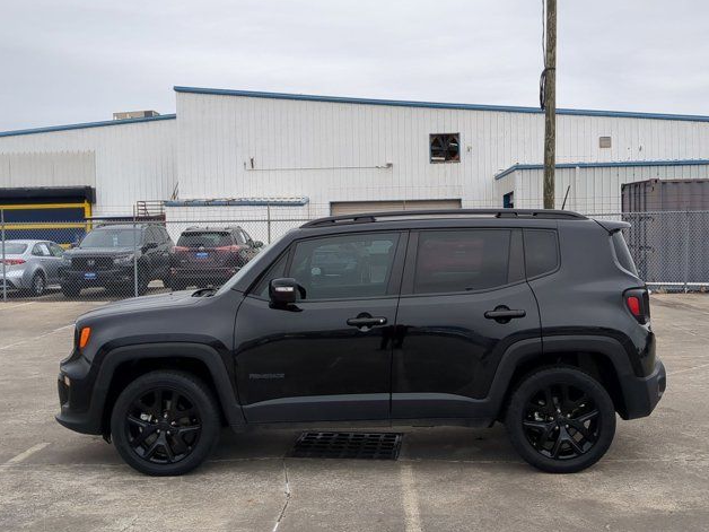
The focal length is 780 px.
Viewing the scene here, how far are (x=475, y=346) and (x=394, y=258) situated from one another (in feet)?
2.74

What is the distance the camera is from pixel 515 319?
17.5 ft

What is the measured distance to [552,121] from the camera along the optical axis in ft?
48.6

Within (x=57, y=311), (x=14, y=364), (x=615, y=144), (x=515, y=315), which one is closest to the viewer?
(x=515, y=315)

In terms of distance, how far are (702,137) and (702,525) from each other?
2857 cm

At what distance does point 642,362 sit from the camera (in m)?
5.35

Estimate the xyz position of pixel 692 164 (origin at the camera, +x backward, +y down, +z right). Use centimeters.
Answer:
(-2248, -292, 970)

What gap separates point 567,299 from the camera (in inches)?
212

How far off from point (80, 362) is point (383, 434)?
2484 mm

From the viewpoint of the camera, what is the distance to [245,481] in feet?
17.5

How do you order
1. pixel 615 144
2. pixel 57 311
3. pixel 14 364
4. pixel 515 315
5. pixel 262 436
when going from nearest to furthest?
pixel 515 315
pixel 262 436
pixel 14 364
pixel 57 311
pixel 615 144

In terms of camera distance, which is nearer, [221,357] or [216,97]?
[221,357]

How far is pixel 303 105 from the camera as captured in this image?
3051cm

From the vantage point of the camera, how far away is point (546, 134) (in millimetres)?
14750

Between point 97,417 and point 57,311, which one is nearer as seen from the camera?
point 97,417

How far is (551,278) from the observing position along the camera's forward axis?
546 centimetres

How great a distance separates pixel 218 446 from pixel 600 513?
9.78 feet

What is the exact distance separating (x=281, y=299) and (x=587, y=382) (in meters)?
2.14

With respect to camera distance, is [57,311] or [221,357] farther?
[57,311]

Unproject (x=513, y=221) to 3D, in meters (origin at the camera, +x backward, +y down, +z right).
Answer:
(-5.62, -0.32, 1.14)

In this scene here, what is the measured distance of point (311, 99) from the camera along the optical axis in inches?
1194

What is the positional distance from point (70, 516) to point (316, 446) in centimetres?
200

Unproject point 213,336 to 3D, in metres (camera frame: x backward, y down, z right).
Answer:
(-5.38, 0.48, -0.96)
